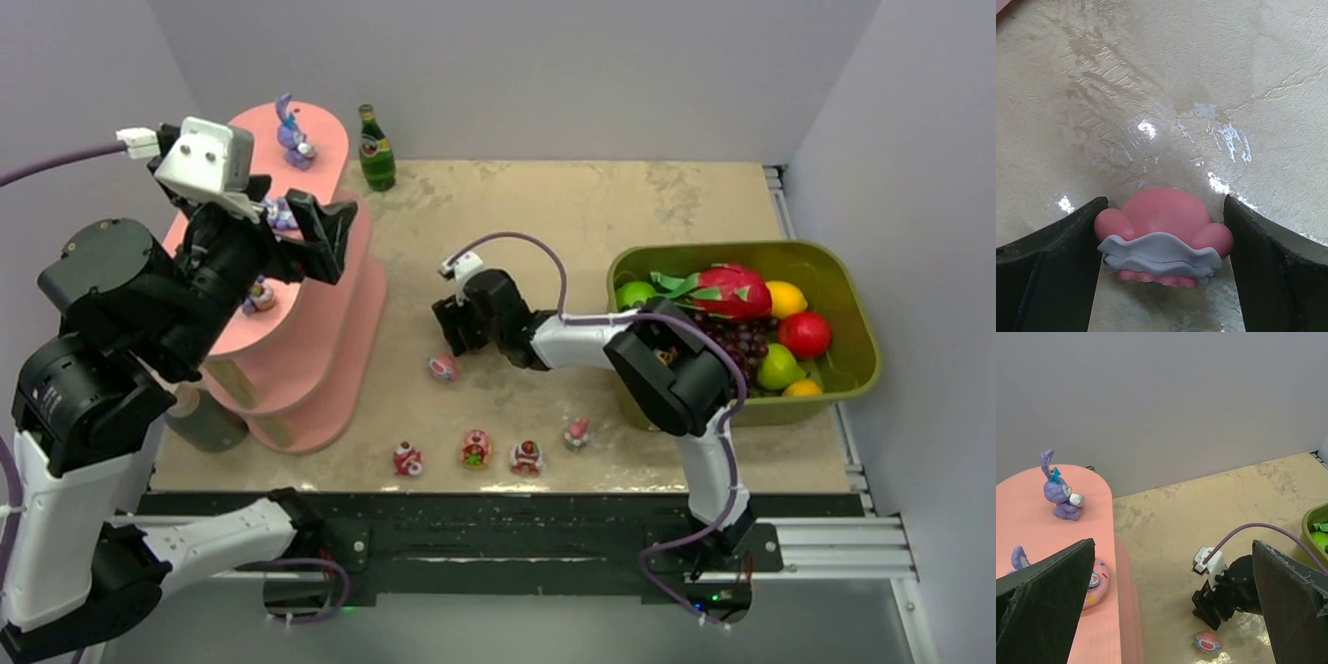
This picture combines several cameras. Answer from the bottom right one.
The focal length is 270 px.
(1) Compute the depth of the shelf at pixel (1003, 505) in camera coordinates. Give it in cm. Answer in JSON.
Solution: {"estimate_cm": 38.2}
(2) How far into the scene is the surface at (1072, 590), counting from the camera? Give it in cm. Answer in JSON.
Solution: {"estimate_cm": 12.1}
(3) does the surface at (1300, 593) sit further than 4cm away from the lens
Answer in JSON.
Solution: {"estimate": true}
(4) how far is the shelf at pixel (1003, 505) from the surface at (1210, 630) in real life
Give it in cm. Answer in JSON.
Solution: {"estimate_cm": 48.0}
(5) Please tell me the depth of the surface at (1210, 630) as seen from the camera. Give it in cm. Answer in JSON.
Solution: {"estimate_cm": 59.1}
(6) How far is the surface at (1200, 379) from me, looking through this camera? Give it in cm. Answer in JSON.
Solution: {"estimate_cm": 68.5}
